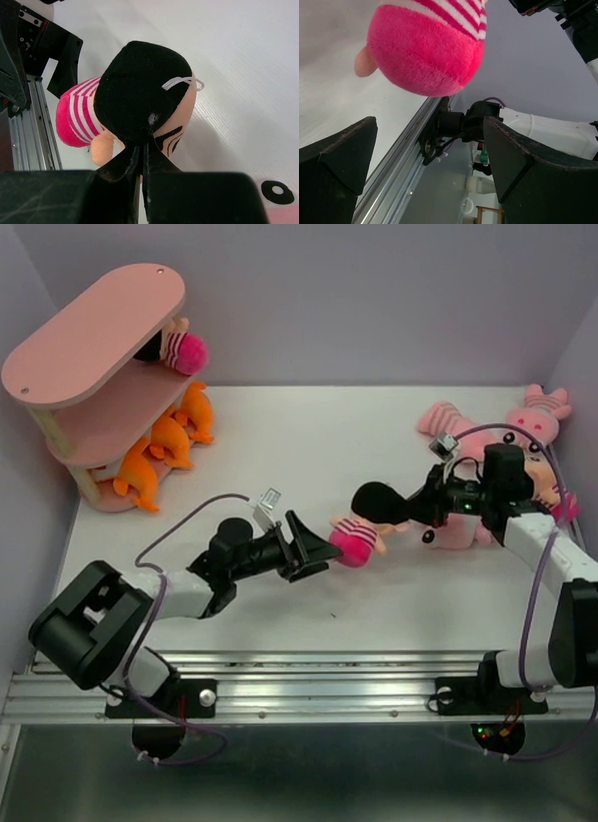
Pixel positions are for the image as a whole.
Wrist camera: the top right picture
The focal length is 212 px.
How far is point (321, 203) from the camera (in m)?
0.08
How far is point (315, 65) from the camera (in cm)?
20.0
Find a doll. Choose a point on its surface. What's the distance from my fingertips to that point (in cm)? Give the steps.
Where the fingertips would meet: pixel (429, 120), depth ≈ 14.9 cm
Doll: pixel (425, 34), depth ≈ 12.5 cm
Ahead = object depth − fingertip depth = 12.5 − 14.9 = -2.4 cm
Right of the fingertips ≈ -0.1 cm
Down from the fingertips ≈ -5.3 cm
Total distance = √(ahead² + right² + down²) = √((-2.4)² + (-0.1)² + (-5.3)²) = 5.8 cm
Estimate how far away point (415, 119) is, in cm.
42.1
